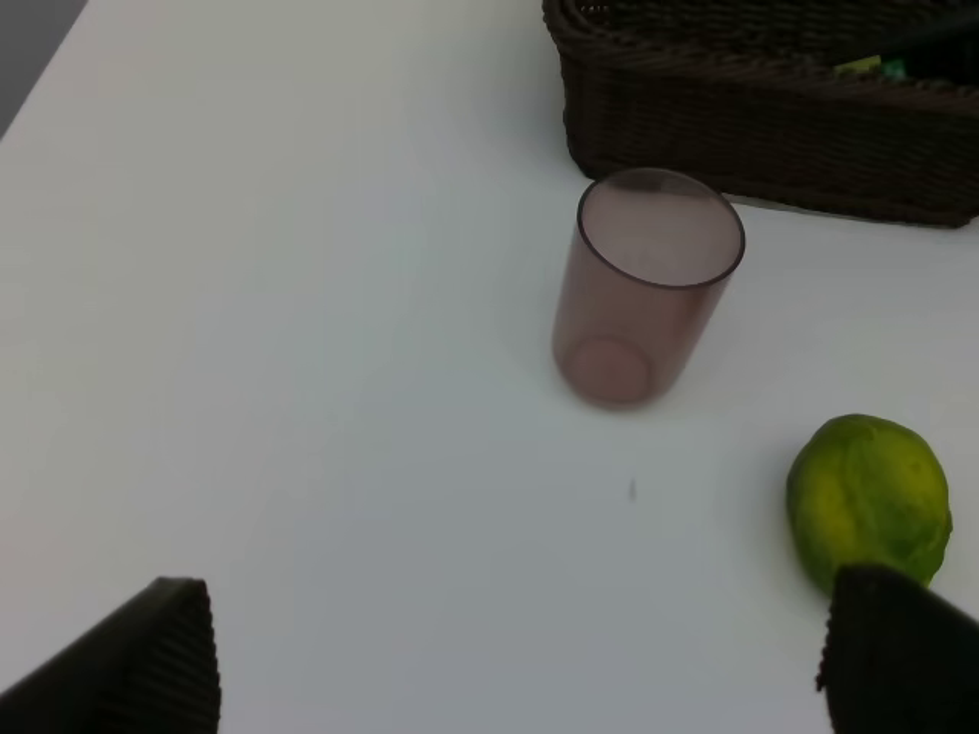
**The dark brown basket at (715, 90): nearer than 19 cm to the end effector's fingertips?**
no

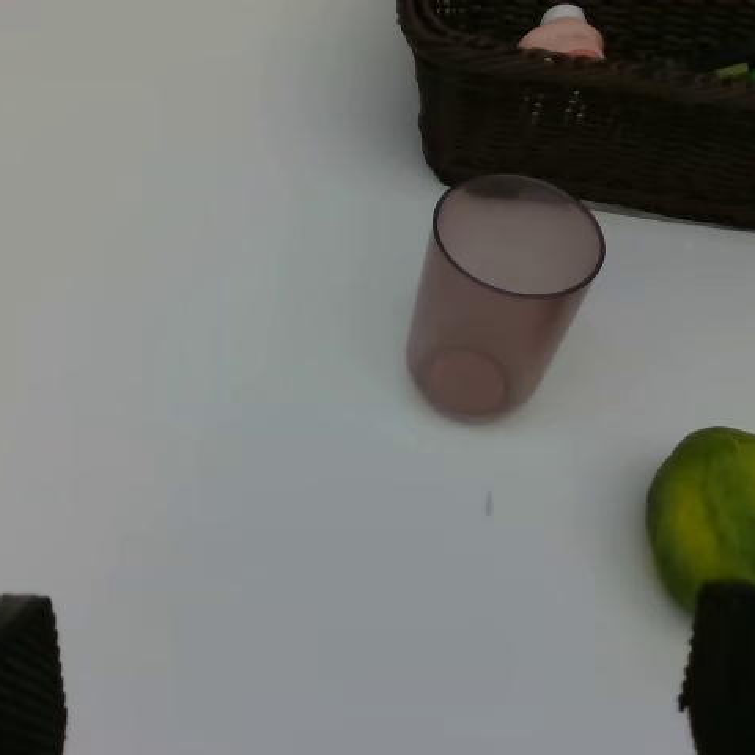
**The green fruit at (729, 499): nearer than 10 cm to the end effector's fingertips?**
no

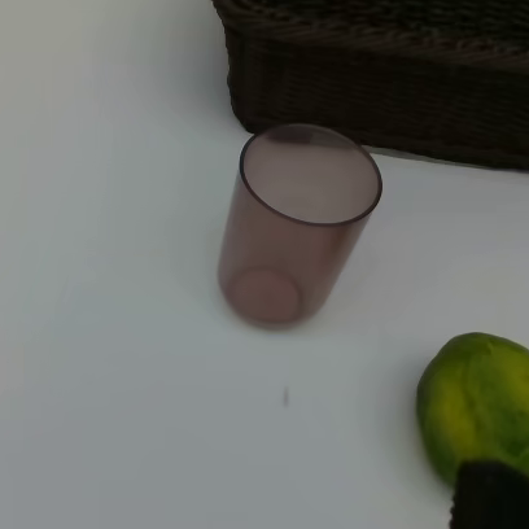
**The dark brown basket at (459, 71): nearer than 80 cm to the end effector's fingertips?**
yes

